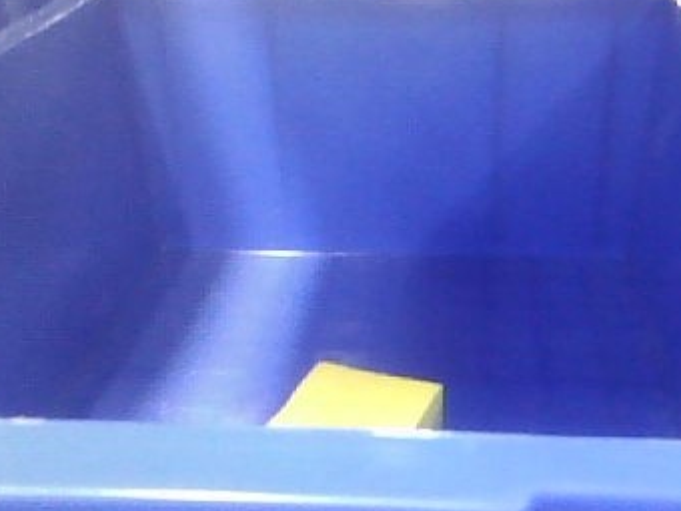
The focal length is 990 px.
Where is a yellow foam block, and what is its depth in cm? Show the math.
Location: (363, 397)
Edge pixels: (292, 393), (446, 397)
Apparent size = √((446 - 292)² + (397 - 393)²) = 154 px
True size ≈ 6.4 cm
Distance = focal length × true size / apparent size = 990 × 6.4 / 154 = 41.1 cm
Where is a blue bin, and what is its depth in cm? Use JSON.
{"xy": [423, 491], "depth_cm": 17.7}
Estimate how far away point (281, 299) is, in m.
0.60
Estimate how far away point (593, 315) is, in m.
0.58
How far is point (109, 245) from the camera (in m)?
0.57
